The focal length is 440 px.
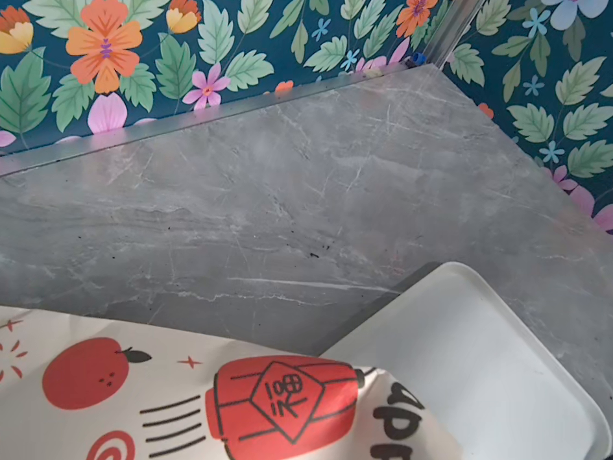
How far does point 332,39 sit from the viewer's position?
61.9 cm

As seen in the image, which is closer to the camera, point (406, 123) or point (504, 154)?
point (406, 123)

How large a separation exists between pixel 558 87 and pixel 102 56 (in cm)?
66.0

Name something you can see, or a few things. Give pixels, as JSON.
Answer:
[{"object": "paper bag", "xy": [74, 421]}]

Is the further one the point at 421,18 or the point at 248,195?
the point at 421,18

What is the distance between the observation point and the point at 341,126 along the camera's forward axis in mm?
589

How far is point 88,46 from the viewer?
389 mm

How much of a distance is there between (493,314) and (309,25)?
15.32 inches

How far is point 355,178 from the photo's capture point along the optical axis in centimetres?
53.5

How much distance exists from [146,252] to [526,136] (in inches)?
26.27

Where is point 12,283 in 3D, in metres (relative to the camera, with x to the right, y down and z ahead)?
(-0.227, 0.038, 0.313)

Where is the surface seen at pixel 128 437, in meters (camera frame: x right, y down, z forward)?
(-0.085, 0.092, 0.191)

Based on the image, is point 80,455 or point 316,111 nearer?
point 80,455

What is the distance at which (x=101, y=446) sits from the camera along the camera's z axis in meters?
0.189

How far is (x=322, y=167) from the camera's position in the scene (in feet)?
1.724

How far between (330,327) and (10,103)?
33.9 cm

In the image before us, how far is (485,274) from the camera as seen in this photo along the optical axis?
518 millimetres

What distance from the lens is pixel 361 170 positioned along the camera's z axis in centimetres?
54.9
